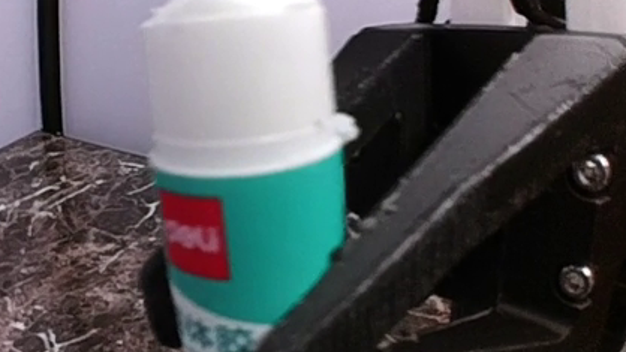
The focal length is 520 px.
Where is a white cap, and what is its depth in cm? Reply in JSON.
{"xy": [238, 54], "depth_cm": 5.1}
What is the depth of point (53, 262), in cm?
52.0
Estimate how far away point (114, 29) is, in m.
0.826
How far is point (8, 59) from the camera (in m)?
0.792
